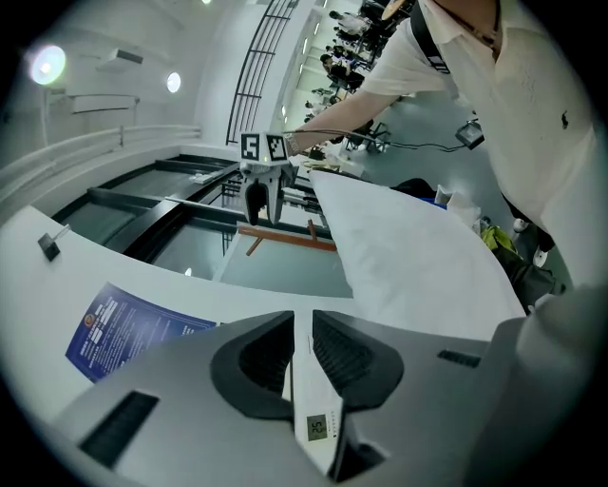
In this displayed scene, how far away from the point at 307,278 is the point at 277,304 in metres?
0.617

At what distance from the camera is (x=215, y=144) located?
9.103ft

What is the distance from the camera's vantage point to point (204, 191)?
1.541 m

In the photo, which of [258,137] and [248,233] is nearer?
[258,137]

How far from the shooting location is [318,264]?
121.0 centimetres

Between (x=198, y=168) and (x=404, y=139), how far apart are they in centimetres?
351.3

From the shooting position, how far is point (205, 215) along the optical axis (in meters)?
1.250

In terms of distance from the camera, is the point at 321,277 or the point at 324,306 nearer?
the point at 324,306

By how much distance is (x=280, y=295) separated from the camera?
49.3 cm

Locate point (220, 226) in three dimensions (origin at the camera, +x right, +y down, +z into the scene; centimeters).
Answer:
(-81.8, -13.4, 130.9)

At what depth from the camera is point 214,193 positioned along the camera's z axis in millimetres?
1598

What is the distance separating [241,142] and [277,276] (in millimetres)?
882

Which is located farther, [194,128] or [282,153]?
[194,128]

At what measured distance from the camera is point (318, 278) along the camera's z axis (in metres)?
1.089

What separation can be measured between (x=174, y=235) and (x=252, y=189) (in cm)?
124.7

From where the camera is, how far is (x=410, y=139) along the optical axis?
1.438 meters

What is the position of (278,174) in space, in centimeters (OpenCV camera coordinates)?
(-4.9, -13.1, 26.8)

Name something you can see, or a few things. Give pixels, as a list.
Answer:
- cloth (418, 256)
